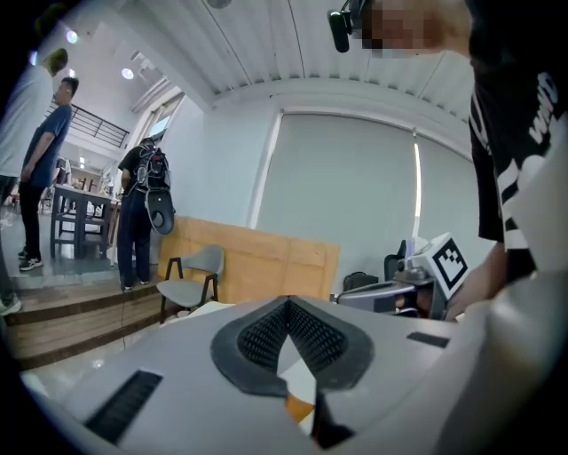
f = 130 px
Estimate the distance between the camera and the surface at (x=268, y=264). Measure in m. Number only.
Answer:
1.12
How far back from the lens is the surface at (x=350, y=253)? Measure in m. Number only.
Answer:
1.22
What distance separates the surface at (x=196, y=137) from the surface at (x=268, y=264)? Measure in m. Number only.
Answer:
2.03
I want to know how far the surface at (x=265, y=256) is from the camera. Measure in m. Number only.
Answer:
1.13
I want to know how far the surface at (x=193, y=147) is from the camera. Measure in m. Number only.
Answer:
1.49
